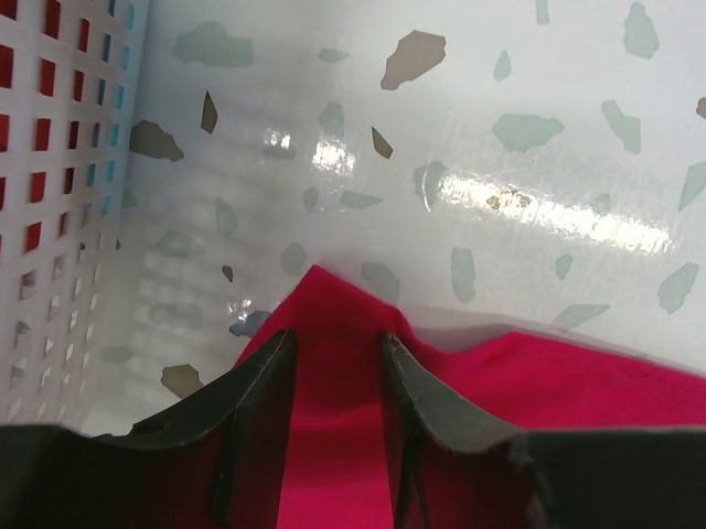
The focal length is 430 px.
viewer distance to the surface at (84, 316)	5.0 in
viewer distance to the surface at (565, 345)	5.7 in
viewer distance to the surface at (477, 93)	5.2 in
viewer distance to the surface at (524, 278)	5.6 in
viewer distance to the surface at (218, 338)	6.2 in
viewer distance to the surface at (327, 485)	6.4 in
